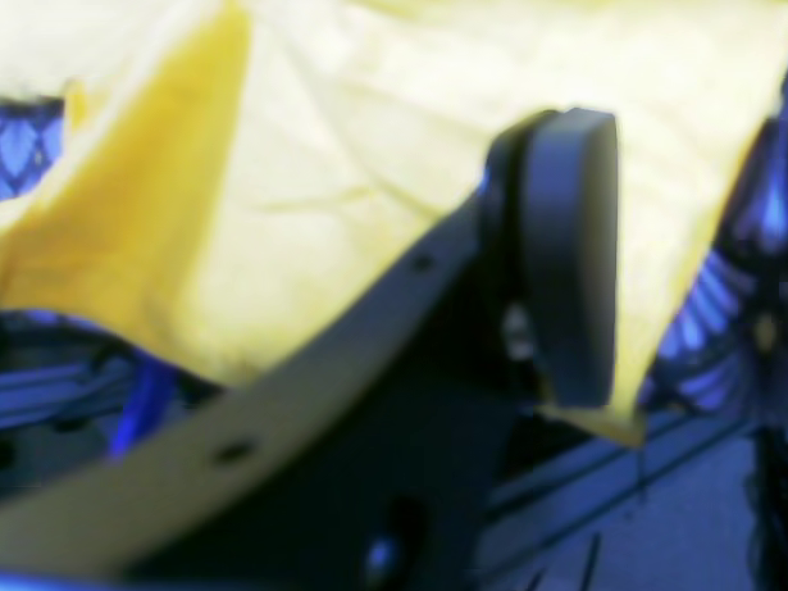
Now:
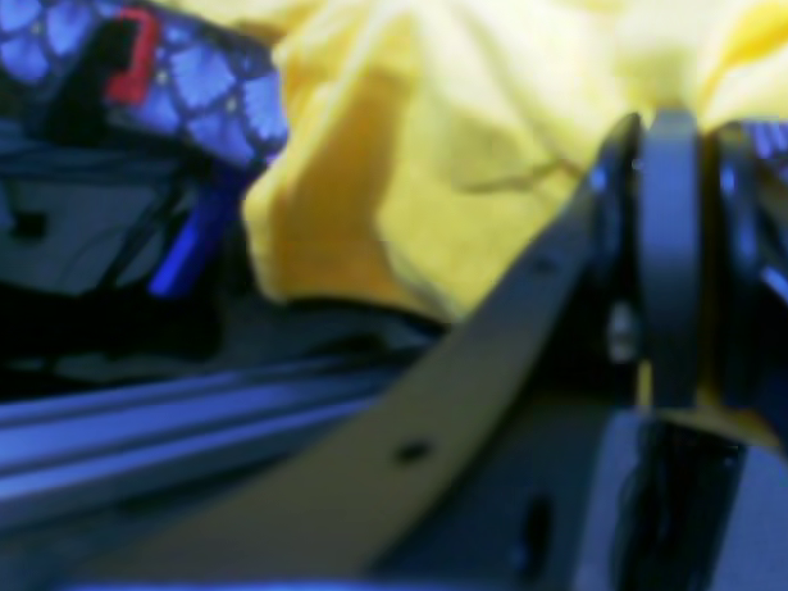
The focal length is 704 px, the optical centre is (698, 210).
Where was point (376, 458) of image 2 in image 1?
on the gripper
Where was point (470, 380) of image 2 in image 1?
on the gripper
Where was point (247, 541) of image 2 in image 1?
on the gripper
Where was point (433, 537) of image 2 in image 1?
on the gripper
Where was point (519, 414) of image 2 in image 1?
on the gripper
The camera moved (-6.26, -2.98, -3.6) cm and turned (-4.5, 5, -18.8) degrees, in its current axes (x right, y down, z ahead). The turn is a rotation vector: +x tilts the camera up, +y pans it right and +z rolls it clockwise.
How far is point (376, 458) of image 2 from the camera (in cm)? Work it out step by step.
Same point in image 1: it moves with the camera, so can't triangulate
Estimated depth ≈ 5.7 cm
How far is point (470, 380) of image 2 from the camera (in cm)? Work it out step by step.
Same point in image 1: it moves with the camera, so can't triangulate
Estimated depth ≈ 6.6 cm
